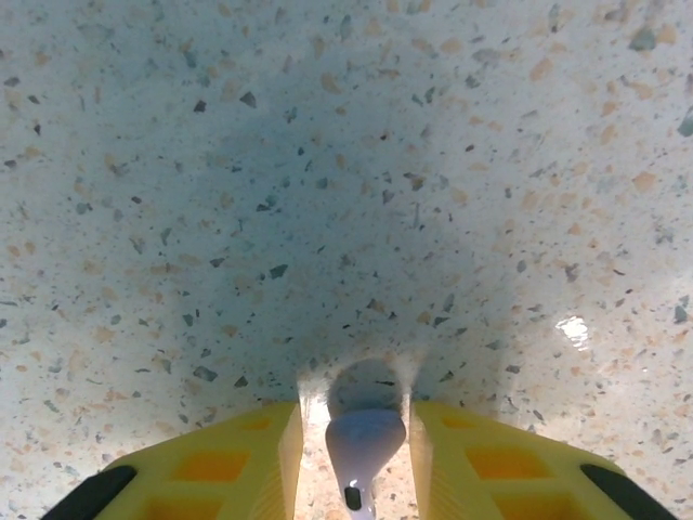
**Depth of the table @ [347, 163] from the viewer?**
About 7.5 cm.

**Am I right that the surface at [653, 456] is closer to the camera than the surface at [62, 21], or not? Write 1 for yes and 0 for no.**
0

**Is distance camera to the surface at [348, 349] smaller than 5 cm? Write 1 for yes and 0 for no.**
0

**I want to know how far the earbud @ [363, 434] is from the table @ [347, 163].**
About 5.2 cm.

